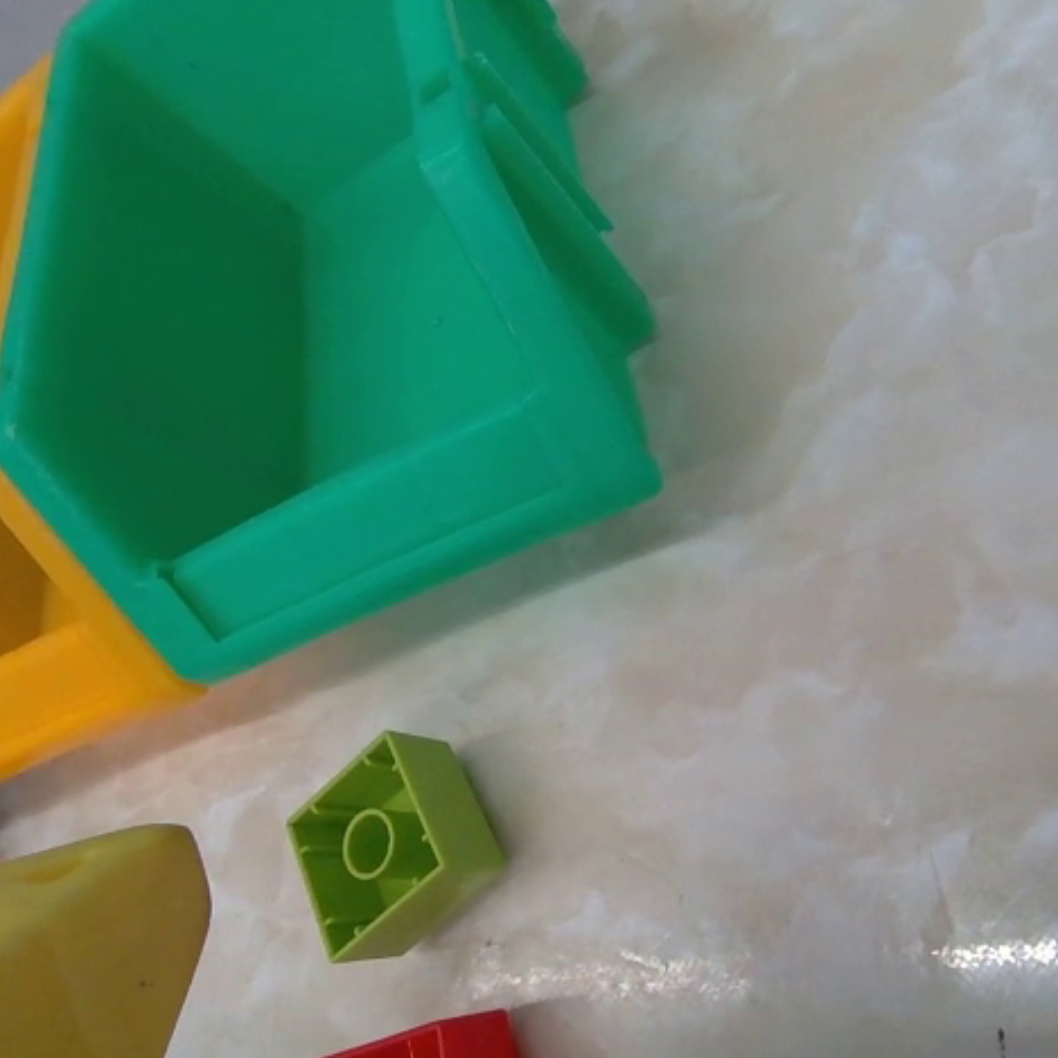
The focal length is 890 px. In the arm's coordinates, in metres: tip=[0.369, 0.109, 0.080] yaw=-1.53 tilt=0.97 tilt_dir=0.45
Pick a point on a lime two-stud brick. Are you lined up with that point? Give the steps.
Lime two-stud brick: at (398, 847)
Where the gripper would land if lowered straight down: (846, 886)
Offset right in the image ~ -0.081 m
Offset up in the image ~ 0.008 m
Image right, in the arm's axes = (cos(yaw), sin(yaw)) = (cos(-1.53), sin(-1.53)) = (0.041, -0.999)
Image up, in the arm's axes = (-sin(yaw), cos(yaw)) = (0.999, 0.041)
Move = offset right * image right + offset up * image up = -0.081 * (0.041, -0.999) + 0.008 * (0.999, 0.041) = (0.005, 0.081) m
New position = tip + move = (0.369, 0.109) + (0.005, 0.081) = (0.374, 0.190) m
Length of the move = sqrt(0.005**2 + 0.081**2) = 0.081 m
Lined up (within 0.02 m)? 0.081 >= 0.02, so no
